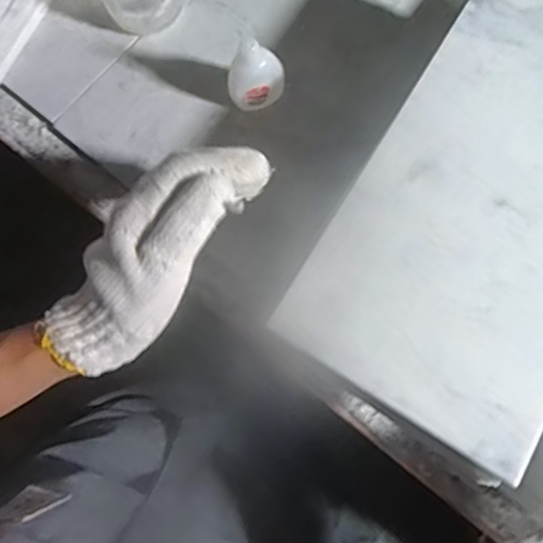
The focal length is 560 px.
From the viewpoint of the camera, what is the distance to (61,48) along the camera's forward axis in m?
0.485

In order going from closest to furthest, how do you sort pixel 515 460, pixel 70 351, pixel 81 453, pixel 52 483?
pixel 515 460
pixel 70 351
pixel 52 483
pixel 81 453

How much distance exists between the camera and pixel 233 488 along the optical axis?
48.3cm

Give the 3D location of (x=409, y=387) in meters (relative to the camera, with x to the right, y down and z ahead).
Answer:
(0.074, 0.060, 0.306)

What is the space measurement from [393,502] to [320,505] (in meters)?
0.065

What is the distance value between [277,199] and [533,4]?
230 mm

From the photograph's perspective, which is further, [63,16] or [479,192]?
[63,16]

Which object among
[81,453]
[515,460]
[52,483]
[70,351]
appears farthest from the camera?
[81,453]

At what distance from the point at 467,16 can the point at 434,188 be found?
0.408ft

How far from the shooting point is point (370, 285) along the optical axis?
31.8 centimetres

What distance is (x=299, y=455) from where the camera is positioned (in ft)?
1.631

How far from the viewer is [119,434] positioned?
1.634 feet

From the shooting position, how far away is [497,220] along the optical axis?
317 mm

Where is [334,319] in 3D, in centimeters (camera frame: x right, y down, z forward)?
(3.6, 2.5, 31.8)

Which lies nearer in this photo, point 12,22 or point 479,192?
point 479,192

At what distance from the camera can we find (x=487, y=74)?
333 millimetres

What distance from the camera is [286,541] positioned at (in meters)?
0.479

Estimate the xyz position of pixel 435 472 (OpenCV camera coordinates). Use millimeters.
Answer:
(116, 138, 411)

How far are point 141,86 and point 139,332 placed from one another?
243mm

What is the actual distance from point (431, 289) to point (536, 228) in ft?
0.235

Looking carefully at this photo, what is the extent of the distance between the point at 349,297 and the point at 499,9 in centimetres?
21.6

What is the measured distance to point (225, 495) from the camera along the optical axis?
476 mm
